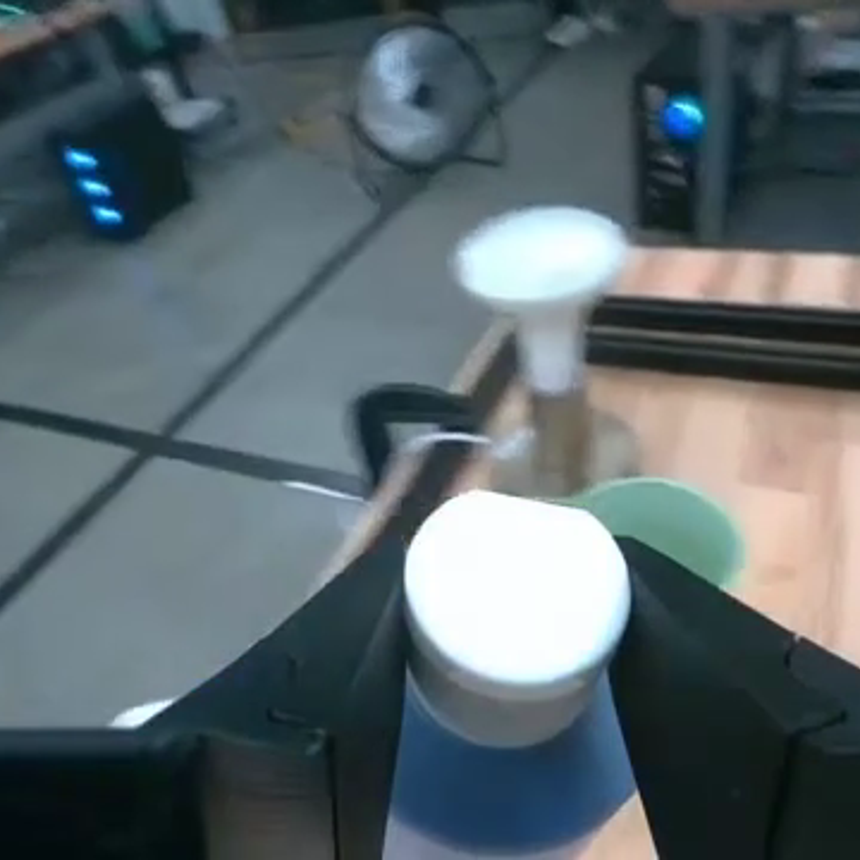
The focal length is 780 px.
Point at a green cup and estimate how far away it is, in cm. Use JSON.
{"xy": [655, 512], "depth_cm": 36.2}
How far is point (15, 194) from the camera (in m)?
3.27
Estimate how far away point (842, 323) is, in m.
0.56
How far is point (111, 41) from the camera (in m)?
3.30
